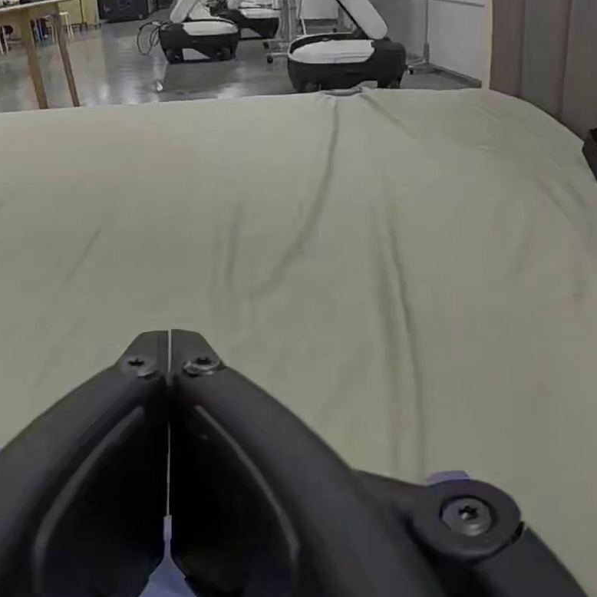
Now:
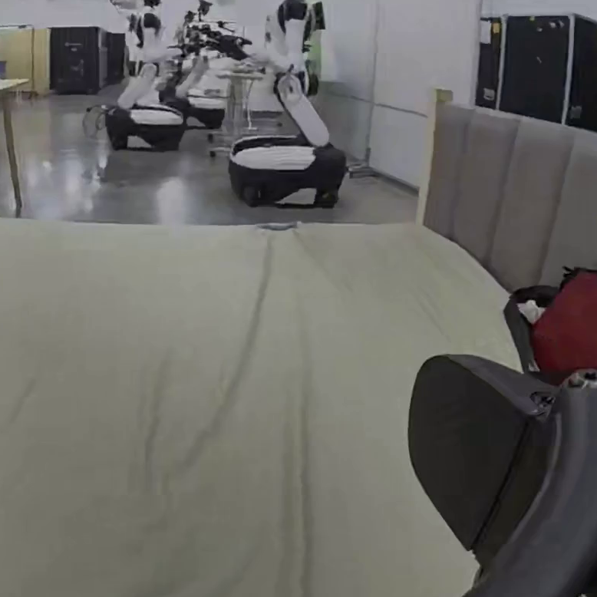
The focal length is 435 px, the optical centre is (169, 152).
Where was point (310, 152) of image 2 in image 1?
[368, 44]
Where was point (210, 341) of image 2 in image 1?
[285, 179]
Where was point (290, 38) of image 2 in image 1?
out of view
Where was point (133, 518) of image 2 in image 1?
[217, 341]
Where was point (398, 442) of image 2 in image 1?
[494, 259]
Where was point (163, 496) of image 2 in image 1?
[248, 316]
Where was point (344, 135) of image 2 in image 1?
[401, 32]
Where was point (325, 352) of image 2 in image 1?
[405, 184]
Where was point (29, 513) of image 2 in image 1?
[100, 345]
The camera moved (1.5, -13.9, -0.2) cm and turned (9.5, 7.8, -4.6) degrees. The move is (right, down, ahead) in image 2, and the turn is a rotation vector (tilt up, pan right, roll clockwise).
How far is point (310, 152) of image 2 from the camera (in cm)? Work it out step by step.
Match in image 1: (368, 44)
Lens distortion: too large to triangulate
Depth by eye ~ 247.3 cm
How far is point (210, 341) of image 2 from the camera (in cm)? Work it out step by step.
Match in image 1: (285, 179)
Lens distortion: too large to triangulate
Depth by eye ~ 64.2 cm
